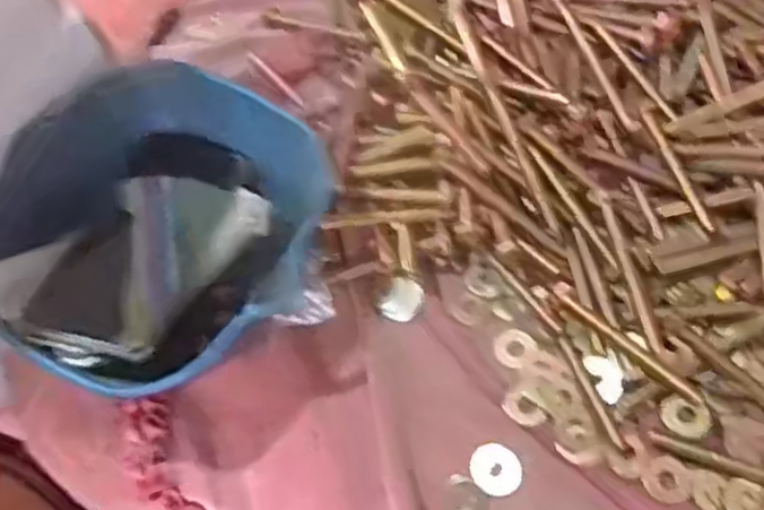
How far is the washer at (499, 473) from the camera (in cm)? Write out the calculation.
Opposite edges: (468, 470), (523, 470)
Physical size ≈ 3.1 cm
Apparent size = 523 - 468 = 55 px
Focal length ≈ 840 px
Distance = focal length * physical size / apparent size = 840 * 3.1 / 55 = 47.3 cm
